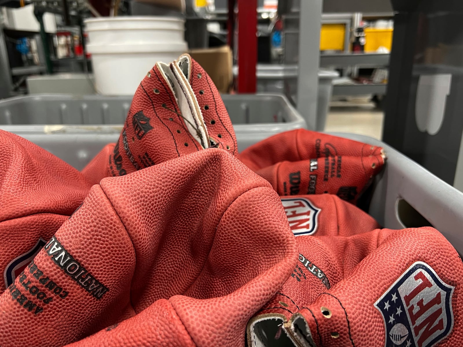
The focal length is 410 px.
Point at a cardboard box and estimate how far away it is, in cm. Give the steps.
Pixel: (216, 65)
Opposite edges: (204, 48), (230, 85)
Size in pixels = √((230 − 204)² + (85 − 48)²) = 45 px
Physical size ≈ 15.6 cm
Distance = focal length × physical size / size in pixels = 410 × 15.6 / 45 = 142.1 cm
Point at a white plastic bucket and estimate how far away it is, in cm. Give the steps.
Pixel: (128, 64)
Opposite edges: (94, 75), (186, 46)
Size in pixels = √((186 − 94)² + (75 − 46)²) = 96 px
Physical size ≈ 26.5 cm
Distance = focal length × physical size / size in pixels = 410 × 26.5 / 96 = 113.2 cm
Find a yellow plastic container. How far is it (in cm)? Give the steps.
Pixel: (378, 39)
Opposite edges: (365, 41), (391, 36)
Size in pixels = √((391 − 365)² + (41 − 36)²) = 26 px
Physical size ≈ 21.8 cm
Distance = focal length × physical size / size in pixels = 410 × 21.8 / 26 = 343.8 cm
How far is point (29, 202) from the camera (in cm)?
55.8
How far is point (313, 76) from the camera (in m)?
0.912
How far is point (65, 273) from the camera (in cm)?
51.0
